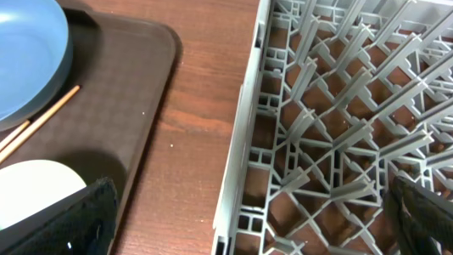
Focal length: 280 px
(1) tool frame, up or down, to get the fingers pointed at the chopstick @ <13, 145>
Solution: down
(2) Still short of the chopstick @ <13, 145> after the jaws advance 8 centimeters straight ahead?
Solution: yes
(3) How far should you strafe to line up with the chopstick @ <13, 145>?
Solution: 26 centimeters to the left
